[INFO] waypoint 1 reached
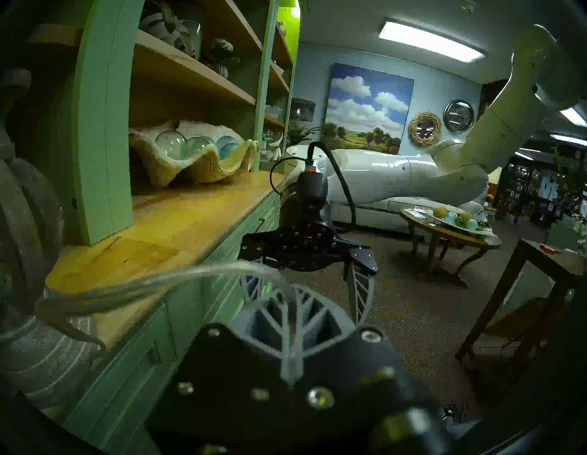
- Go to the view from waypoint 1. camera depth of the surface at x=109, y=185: 0.32 m
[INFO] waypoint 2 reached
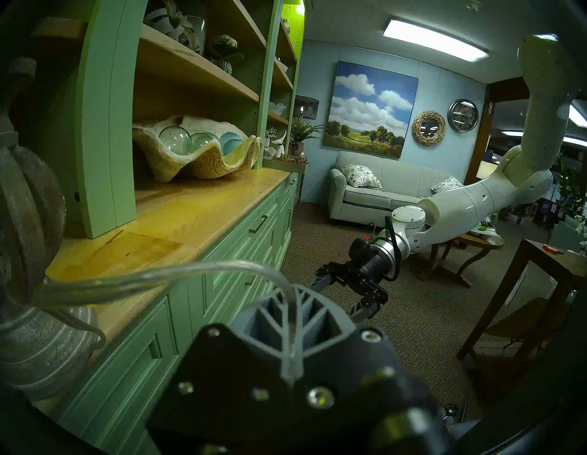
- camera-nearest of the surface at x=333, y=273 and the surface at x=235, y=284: the surface at x=333, y=273
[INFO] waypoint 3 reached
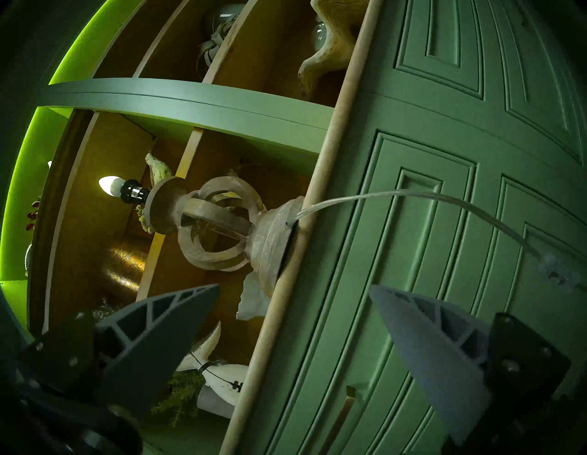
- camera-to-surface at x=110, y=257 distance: 0.58 m
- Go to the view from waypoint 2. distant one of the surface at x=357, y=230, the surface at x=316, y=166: the surface at x=316, y=166
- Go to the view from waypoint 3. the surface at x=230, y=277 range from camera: 0.70 m
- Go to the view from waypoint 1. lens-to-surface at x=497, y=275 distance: 2.09 m
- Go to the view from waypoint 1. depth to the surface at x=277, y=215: 1.33 m
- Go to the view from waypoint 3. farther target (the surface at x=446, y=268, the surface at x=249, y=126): the surface at x=249, y=126
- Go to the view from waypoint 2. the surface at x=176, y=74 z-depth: 0.60 m
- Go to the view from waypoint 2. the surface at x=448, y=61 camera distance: 2.41 m
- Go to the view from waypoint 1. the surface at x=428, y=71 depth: 2.73 m
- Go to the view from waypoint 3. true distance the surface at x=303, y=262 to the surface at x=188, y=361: 0.40 m
